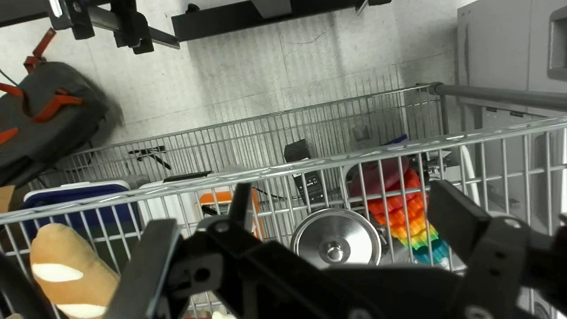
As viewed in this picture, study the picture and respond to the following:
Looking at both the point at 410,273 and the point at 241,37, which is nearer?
the point at 410,273

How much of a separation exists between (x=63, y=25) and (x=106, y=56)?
919 mm

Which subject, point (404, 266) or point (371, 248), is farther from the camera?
point (371, 248)

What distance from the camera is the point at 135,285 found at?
86mm

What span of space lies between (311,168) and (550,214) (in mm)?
533

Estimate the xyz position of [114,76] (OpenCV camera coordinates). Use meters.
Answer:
(-0.551, -0.274, 1.064)

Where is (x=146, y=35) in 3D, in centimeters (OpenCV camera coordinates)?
(-15.7, -14.3, 37.4)

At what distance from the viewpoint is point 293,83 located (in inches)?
39.06

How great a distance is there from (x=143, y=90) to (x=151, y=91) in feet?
0.089

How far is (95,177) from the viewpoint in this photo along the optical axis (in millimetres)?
1142

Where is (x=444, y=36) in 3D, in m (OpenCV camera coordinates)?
(0.446, -0.342, 0.903)

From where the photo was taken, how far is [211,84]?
1038 mm

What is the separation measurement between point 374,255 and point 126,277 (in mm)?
296

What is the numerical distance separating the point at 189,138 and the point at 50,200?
40.5cm

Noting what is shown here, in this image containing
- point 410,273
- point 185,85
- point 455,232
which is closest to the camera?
point 410,273

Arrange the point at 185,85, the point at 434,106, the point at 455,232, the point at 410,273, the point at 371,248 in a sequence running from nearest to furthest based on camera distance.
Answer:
the point at 410,273 → the point at 455,232 → the point at 371,248 → the point at 434,106 → the point at 185,85

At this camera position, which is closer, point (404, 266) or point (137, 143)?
point (404, 266)

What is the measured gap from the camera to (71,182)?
1146 mm

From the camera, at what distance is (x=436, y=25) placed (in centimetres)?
90.0

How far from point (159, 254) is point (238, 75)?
97.1 centimetres

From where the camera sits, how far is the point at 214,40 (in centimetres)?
100.7

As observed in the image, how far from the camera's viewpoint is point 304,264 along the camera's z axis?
0.290 ft

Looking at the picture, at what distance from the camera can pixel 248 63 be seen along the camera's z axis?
100.5 centimetres
